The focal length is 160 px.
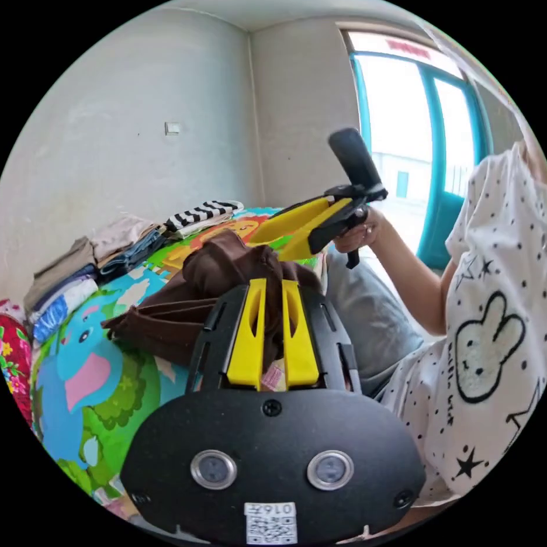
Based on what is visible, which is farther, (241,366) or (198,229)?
(198,229)

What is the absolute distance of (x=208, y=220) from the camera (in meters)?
0.958

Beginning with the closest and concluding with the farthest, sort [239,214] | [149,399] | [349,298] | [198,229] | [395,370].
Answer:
[149,399], [395,370], [349,298], [198,229], [239,214]

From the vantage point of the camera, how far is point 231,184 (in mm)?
1724

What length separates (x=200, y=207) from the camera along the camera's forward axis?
3.802 feet

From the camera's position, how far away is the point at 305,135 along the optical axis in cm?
159.7

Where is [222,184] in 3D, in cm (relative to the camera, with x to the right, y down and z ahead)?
(-56.0, -96.7, 160.6)

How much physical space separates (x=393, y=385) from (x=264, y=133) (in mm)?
2684

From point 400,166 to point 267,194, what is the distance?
183.7cm

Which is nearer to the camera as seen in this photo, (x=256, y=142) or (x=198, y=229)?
(x=198, y=229)

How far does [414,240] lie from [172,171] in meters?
2.861

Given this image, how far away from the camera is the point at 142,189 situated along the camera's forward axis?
90.6 cm

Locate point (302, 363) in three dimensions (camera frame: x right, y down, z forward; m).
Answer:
(0.013, 0.039, 0.065)

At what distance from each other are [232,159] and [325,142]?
3.660 feet

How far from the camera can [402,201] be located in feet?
5.282

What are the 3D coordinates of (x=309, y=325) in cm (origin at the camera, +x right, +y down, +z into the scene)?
(1.9, 2.7, 8.3)

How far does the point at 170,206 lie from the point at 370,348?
159.6cm

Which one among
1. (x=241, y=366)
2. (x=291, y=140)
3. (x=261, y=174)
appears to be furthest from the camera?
(x=261, y=174)

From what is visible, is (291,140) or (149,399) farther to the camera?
(291,140)

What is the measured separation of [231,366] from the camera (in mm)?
63

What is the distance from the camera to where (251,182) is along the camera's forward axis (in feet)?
6.598

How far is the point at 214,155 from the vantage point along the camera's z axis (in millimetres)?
1381

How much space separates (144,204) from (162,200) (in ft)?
0.519
